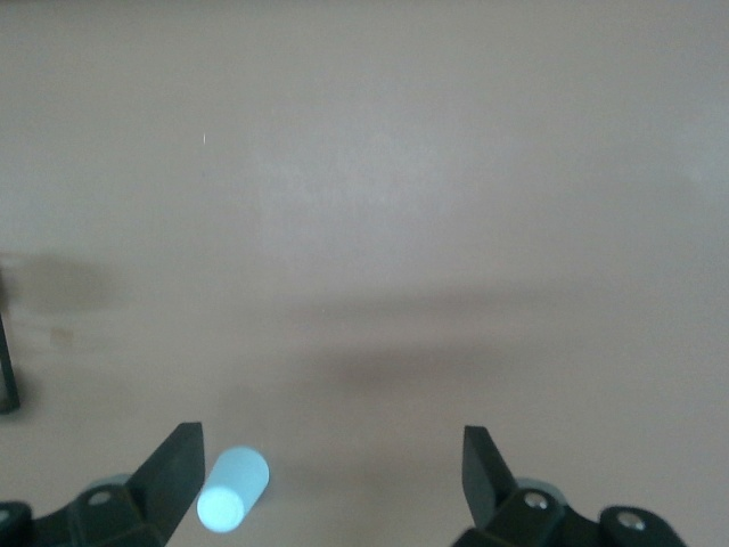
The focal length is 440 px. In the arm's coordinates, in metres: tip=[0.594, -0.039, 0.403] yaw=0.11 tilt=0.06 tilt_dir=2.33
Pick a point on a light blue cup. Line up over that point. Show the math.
Light blue cup: at (236, 483)
Going straight down, the gripper lands at: (367, 299)
Error right in the image ≈ -0.162 m
Error up in the image ≈ -0.217 m
Image right, in the arm's axes = (cos(yaw), sin(yaw)) = (cos(0.11), sin(0.11)) = (0.994, 0.110)
Image up, in the arm's axes = (-sin(yaw), cos(yaw)) = (-0.110, 0.994)
Move = error right * image right + error up * image up = -0.162 * (0.994, 0.110) + (-0.217) * (-0.110, 0.994) = (-0.137, -0.234) m
Target = tip + move = (0.594, -0.039) + (-0.137, -0.234) = (0.457, -0.273) m
Distance to move = sqrt((-0.137)^2 + (-0.234)^2) = 0.271 m
Lined up to begin with (within 0.02 m)? 0.271 >= 0.02, so no
